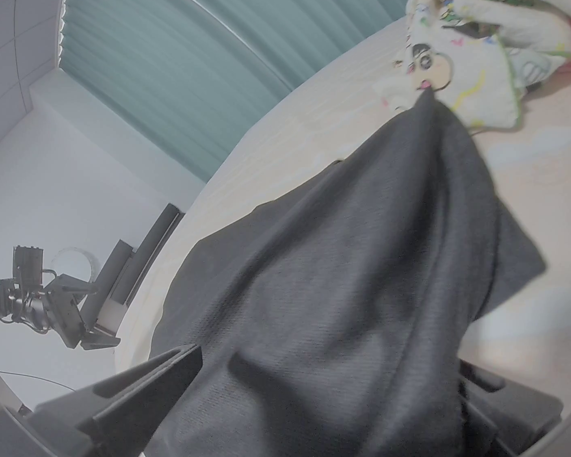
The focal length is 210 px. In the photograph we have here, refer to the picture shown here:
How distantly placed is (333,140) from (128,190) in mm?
2545

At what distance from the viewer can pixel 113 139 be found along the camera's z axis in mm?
1890

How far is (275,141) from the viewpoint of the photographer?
42.8cm

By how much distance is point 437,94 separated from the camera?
0.09 meters

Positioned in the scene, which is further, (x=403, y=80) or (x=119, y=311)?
(x=119, y=311)

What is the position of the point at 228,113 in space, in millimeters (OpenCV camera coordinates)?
(-487, -977, 1656)

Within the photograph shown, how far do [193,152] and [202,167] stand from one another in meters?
0.21

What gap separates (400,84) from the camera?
0.401 ft

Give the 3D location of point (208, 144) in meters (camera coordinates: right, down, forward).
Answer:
(-0.777, -0.853, 2.003)

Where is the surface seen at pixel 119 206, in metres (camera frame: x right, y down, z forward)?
(-1.808, -0.261, 1.943)

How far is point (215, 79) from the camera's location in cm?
140.5

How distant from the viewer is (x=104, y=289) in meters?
1.64

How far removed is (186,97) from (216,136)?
461 millimetres

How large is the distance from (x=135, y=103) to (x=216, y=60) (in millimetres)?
1156

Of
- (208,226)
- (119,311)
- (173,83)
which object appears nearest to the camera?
(208,226)

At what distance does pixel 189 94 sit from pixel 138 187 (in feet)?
3.83

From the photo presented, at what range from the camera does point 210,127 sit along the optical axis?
181.4 cm

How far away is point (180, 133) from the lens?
1.96 m

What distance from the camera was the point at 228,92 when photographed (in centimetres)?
148.5

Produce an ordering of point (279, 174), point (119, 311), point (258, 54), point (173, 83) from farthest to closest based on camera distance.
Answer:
1. point (119, 311)
2. point (173, 83)
3. point (258, 54)
4. point (279, 174)

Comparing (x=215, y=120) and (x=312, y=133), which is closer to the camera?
(x=312, y=133)

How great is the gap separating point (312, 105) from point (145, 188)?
2335 millimetres
